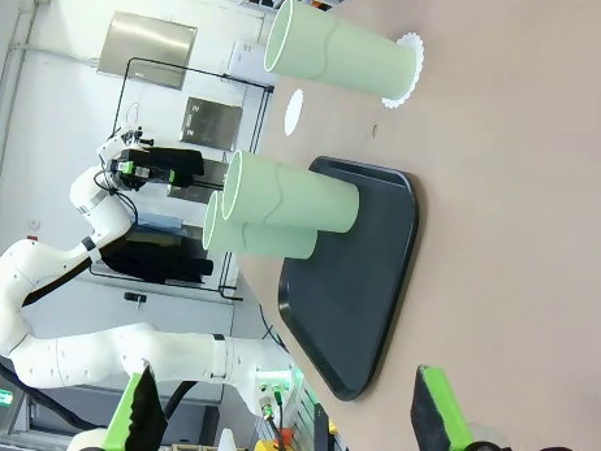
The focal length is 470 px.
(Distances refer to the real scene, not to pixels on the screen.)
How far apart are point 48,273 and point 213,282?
3.463 meters

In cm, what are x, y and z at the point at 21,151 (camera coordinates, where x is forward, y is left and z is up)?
(368.3, 248.3, 69.3)

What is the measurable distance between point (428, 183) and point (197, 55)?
403.8cm

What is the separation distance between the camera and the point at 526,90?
341 mm

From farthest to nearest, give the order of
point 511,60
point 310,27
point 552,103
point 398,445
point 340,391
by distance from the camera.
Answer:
point 340,391, point 310,27, point 398,445, point 511,60, point 552,103

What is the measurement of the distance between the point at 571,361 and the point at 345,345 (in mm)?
319

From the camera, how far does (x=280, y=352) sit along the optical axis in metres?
1.037

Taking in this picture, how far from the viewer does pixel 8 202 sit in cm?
370.3

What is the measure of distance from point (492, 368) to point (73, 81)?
14.048 feet

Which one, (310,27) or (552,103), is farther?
(310,27)

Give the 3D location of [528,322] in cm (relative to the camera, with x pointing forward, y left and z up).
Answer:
(30.4, -16.2, -6.7)

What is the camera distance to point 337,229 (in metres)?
0.597

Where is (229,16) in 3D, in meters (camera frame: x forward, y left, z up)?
(4.089, 0.644, 1.963)

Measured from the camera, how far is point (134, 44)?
3.862 meters

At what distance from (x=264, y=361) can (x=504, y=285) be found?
0.759 metres

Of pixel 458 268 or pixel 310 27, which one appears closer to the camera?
pixel 458 268

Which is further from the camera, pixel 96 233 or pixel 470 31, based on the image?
pixel 96 233

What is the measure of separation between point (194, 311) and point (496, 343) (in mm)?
4260

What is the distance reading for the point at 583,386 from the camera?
0.806ft

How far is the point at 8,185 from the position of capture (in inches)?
145.01

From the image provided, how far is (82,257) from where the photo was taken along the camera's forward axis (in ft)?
3.434

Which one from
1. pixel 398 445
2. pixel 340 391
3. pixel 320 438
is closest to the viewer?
pixel 398 445

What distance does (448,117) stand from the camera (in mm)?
440
